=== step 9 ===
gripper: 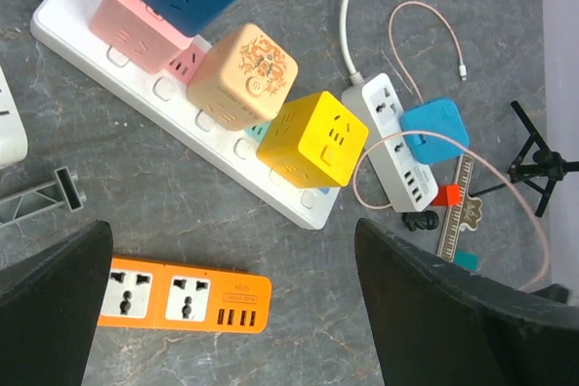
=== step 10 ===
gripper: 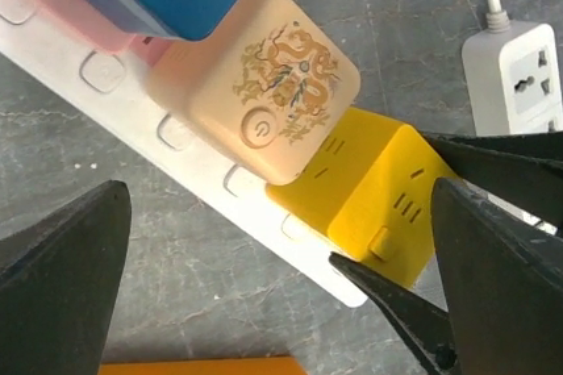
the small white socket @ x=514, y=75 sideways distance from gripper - 5.6 inches right
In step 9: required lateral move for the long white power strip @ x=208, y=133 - left
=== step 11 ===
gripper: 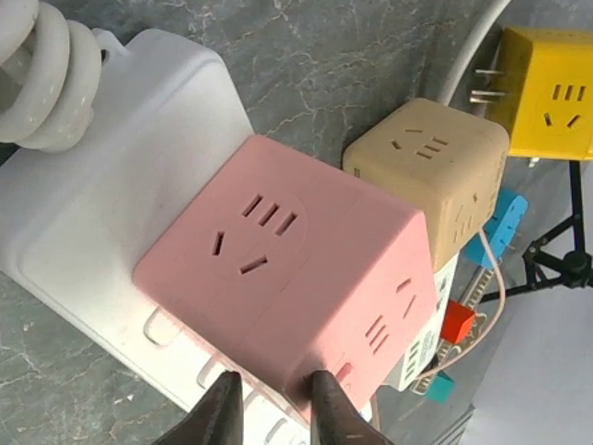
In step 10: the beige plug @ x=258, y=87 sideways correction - 0.3 inches left
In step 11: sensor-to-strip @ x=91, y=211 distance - 5.6 inches
